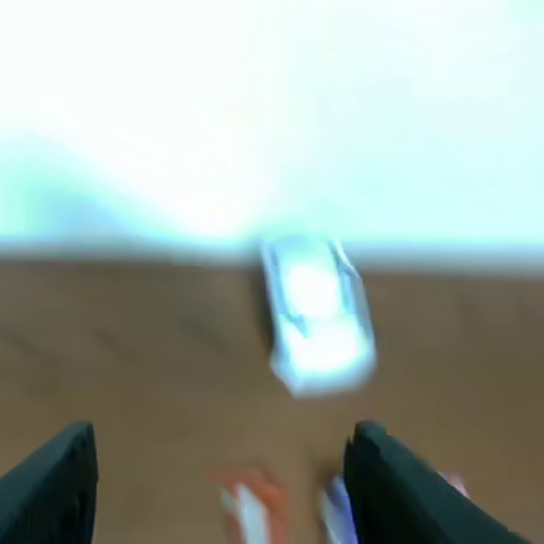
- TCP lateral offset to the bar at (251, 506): 2.7 centimetres to the right
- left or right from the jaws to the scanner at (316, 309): Right
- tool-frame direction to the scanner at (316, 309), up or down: Down
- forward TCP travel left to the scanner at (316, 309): 35.0 centimetres
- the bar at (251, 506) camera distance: 43.4 centimetres
